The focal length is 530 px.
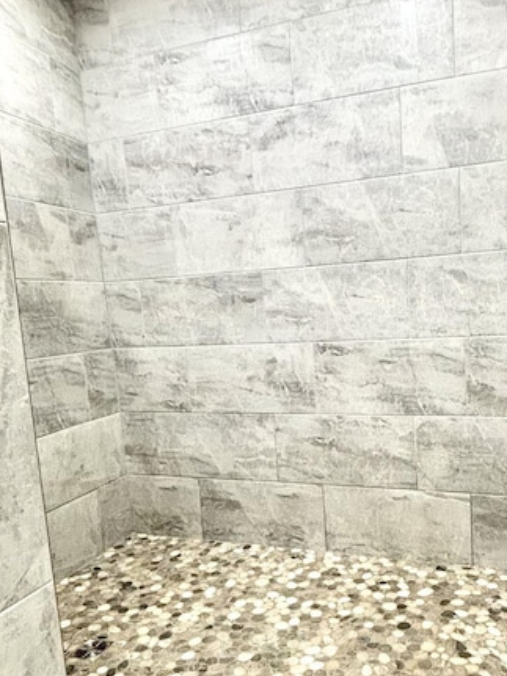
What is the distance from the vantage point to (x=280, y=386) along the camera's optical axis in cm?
219

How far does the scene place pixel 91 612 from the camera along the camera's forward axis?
189 cm

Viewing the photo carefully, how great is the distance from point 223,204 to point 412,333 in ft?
3.05

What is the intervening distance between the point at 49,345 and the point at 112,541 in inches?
36.5

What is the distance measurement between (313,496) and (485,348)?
0.91 metres

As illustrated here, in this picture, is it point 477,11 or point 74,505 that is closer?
point 477,11

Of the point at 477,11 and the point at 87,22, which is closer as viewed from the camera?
the point at 477,11

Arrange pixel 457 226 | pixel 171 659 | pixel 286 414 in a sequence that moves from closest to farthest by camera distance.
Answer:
pixel 171 659, pixel 457 226, pixel 286 414

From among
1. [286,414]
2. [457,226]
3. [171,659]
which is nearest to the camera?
[171,659]

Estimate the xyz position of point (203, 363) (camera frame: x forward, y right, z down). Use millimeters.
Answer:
(2343, -199, 120)

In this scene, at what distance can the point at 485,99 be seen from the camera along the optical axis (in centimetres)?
177

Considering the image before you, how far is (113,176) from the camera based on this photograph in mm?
2474

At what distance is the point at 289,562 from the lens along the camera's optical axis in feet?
6.81

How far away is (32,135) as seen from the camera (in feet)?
7.40

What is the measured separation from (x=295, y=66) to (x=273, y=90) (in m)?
0.12

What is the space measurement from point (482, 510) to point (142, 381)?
5.08 feet

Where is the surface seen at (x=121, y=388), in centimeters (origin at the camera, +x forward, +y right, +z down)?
(254, -58, 25)

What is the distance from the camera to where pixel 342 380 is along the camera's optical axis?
2062 mm

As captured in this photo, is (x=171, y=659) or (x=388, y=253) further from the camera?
(x=388, y=253)

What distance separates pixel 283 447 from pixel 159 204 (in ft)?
3.80

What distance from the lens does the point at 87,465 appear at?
93.1 inches

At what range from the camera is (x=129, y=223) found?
96.8 inches

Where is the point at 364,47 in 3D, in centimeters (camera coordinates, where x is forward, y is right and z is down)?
(196, 42, -103)
